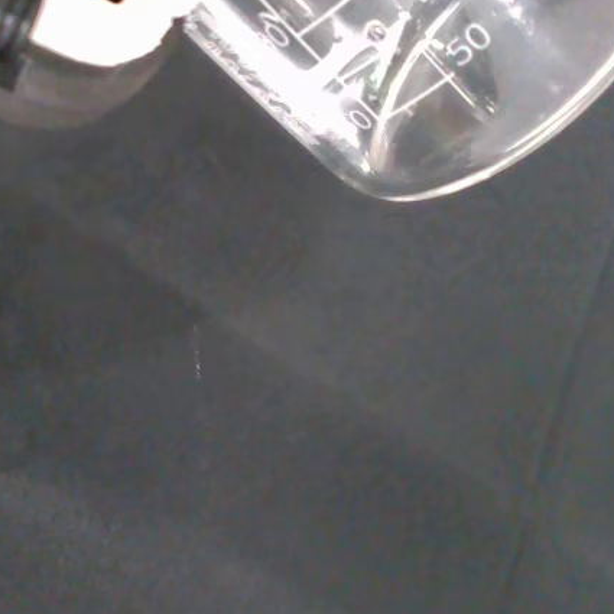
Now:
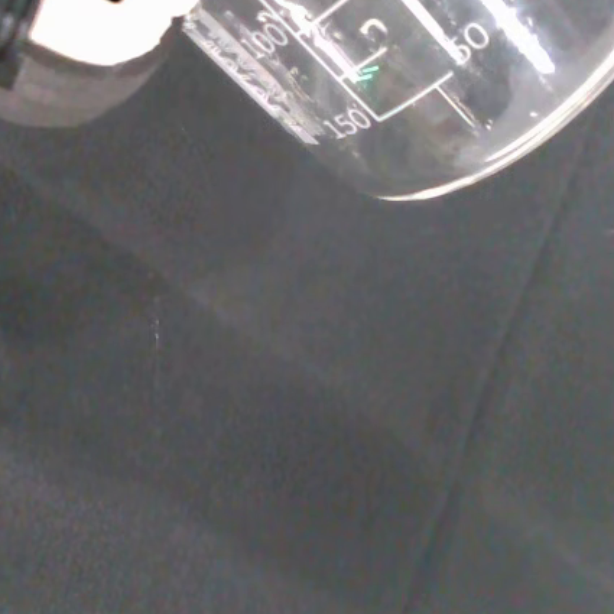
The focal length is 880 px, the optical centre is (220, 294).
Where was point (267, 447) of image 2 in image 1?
[320, 481]
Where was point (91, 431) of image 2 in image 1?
[134, 464]
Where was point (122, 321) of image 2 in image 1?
[160, 351]
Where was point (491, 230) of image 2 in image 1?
[545, 253]
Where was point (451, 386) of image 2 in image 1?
[515, 417]
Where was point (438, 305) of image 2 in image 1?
[494, 332]
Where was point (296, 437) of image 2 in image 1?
[350, 470]
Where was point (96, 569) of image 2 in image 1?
[144, 610]
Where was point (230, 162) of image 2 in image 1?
[264, 190]
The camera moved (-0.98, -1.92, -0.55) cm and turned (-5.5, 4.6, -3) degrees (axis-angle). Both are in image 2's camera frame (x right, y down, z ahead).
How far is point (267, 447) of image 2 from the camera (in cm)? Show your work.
In image 1: (320, 481)
Lens distortion: small
With the camera's turn undone = (320, 481) rotated by (5.5, -4.6, 3) degrees = (240, 396)
Shift in y = 396 − 447 = -51 px
Pixels from centre = 396 − 294 = 102 px
Depth = (focal length × move down − pixels from centre × move ahead) ÷ shift = (880 × (-1.92) − 102 × (-0.55)) ÷ (-51) = (-1689.6 − (-56.1)) ÷ (-51) = -1633.5 ÷ (-51) = 32.0 cm
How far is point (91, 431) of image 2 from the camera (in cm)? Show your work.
In image 1: (134, 464)
Lens distortion: small
With the camera's turn undone = (134, 464) rotated by (5.5, -4.6, 3) degrees = (57, 373)
Shift in y = 373 − 431 = -58 px
Pixels from centre = 373 − 294 = 79 px
Depth = (focal length × move down − pixels from centre × move ahead) ÷ shift = (880 × (-1.92) − 79 × (-0.55)) ÷ (-58) = (-1689.6 − (-43.45)) ÷ (-58) = -1646.15 ÷ (-58) = 28.4 cm
